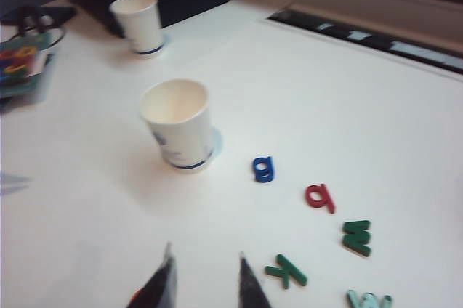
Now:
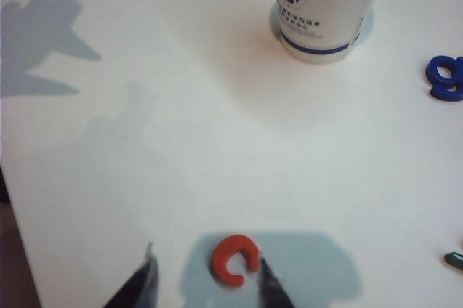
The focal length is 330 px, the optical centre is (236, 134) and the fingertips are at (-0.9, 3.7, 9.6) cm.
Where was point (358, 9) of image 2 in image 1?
[199, 143]
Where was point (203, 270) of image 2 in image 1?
out of view
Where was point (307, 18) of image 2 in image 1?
[174, 151]
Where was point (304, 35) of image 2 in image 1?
[176, 160]
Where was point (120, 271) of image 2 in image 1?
out of view
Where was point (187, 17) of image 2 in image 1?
[105, 158]
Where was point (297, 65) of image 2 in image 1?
[179, 176]
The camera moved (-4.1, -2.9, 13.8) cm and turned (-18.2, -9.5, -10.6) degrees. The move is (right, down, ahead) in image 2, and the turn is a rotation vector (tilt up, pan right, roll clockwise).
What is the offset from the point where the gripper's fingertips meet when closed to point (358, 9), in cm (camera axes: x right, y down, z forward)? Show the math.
Same point in image 1: (199, 143)
Lens distortion: small
Corrected for the turn = (199, 143) rotated by (18.2, 9.5, 10.6) degrees = (263, 34)
Parallax in x = 263 − 358 = -95 px
Pixels from centre = 263 − 236 = 27 px
Depth = (focal length × move right − pixels from centre × move ahead) ÷ parallax = (330 × (-4.1) − 27 × 13.8) ÷ (-95) = (-1353 − 372.6) ÷ (-95) = -1725.6 ÷ (-95) = 18.2 cm
Right of the camera = (x − centre x) × depth ÷ focal length = (358 − 236) × 18.2 ÷ 330 = 6.7 cm
Down from the camera = (y − centre y) × depth ÷ focal length = (9 − 134) × 18.2 ÷ 330 = -6.9 cm
Offset = (right, down, depth) − fingertips = (6.7, -6.9, 18.2) − (-0.9, 3.7, 9.6) = (7.6, -10.6, 8.6) cm
If I closed now, would that point be between the fingertips? no
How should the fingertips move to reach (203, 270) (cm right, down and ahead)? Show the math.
Same point in image 1: out of view, so can't triangulate
Estimated depth ≈ 16.6 cm
Right of the camera = (x − centre x) × depth ÷ focal length = (203 − 236) × 16.6 ÷ 330 = -1.7 cm
Down from the camera = (y − centre y) × depth ÷ focal length = (270 − 134) × 16.6 ÷ 330 = 6.8 cm
Offset = (right, down, depth) − fingertips = (-1.7, 6.8, 16.6) − (-0.9, 3.7, 9.6) = (-0.8, 3.1, 7.0) cm
If I closed now, would that point be between the fingertips? no
